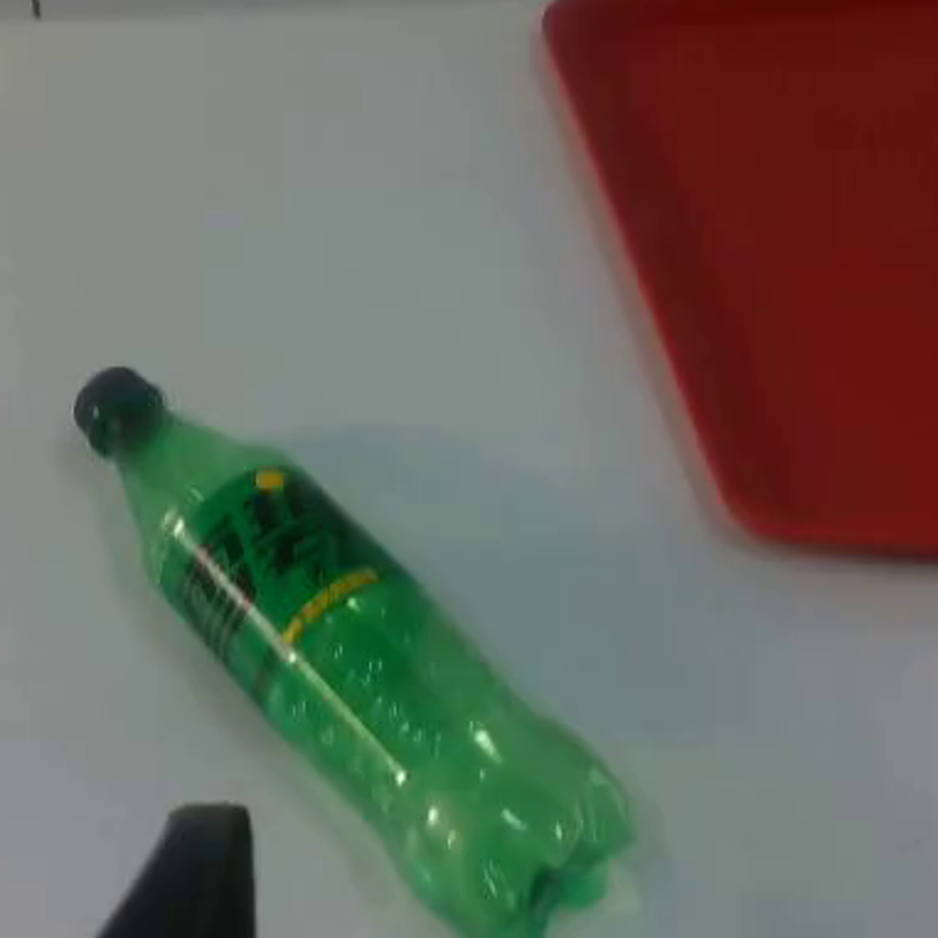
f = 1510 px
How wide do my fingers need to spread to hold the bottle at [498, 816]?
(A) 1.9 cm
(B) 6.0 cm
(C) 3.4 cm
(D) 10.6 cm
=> B
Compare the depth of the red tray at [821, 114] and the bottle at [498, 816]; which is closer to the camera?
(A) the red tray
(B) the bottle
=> B
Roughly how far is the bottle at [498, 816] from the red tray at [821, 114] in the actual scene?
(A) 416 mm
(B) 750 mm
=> A
